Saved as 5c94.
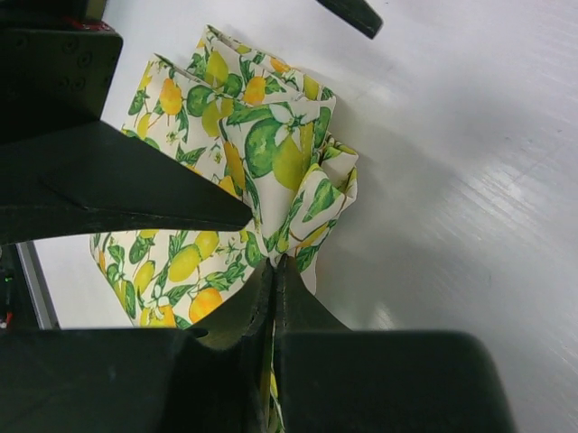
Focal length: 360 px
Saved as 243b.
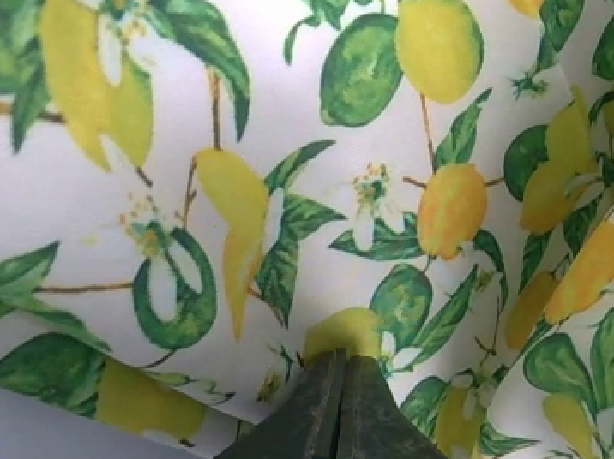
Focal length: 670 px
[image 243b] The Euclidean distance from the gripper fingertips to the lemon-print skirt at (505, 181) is 55 mm.
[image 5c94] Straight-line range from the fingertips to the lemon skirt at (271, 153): 46 mm.
